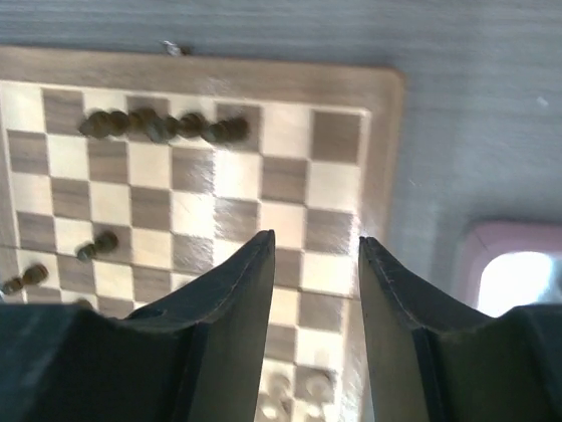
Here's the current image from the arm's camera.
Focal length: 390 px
1. The gripper must shift which way to line up with the dark pawn at (105, 242), left or right?
Left
2. What's the lateral misalignment of the board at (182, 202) relative to the jaws in cm?
Left 9.1 centimetres
3. tcp to the board along the approach axis, how far
Measure in cm.
Approx. 8.2 centimetres
4. Does the TCP fall short of the dark pawn at (105, 242) after 2.7 centimetres along its heading? True or false?
True
